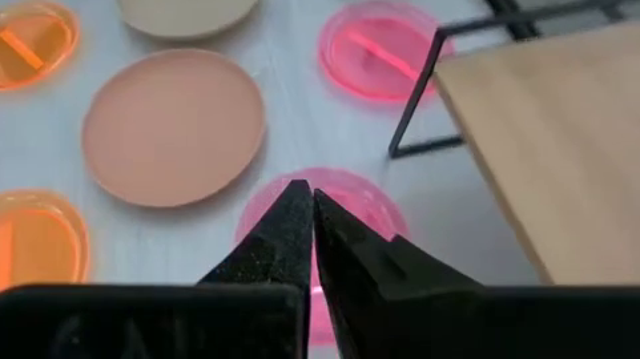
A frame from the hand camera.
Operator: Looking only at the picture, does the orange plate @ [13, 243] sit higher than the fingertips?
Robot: No.
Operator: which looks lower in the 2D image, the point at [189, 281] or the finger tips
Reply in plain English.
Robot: The point at [189, 281] is lower in the 2D image.
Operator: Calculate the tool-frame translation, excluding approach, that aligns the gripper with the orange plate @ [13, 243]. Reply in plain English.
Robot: To face the orange plate @ [13, 243] head-on, the hand should translate 0.249 meters left and 0.195 meters down.
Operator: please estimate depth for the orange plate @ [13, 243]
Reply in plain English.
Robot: The orange plate @ [13, 243] is at a depth of 0.408 meters.
